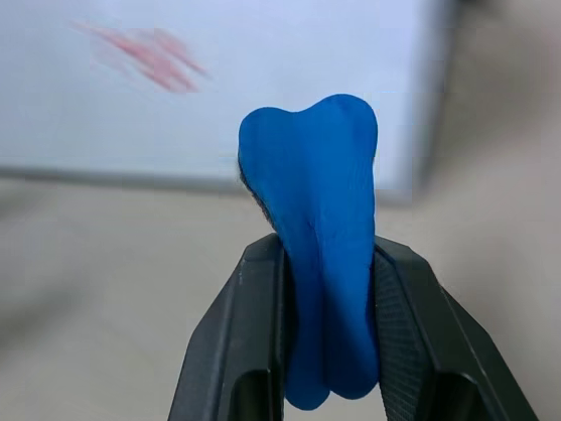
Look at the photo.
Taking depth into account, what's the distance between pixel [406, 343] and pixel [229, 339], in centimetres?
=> 2.9 cm
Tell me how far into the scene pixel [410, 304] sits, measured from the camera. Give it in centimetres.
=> 6.7 cm
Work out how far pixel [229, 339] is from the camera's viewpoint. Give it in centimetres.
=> 6.3 cm
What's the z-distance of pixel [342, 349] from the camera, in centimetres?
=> 8.1 cm
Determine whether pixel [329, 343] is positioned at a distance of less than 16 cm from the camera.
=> Yes
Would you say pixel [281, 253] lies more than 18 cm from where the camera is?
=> No
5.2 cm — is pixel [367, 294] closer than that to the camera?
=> No
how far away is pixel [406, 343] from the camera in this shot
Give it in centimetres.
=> 6.7 cm
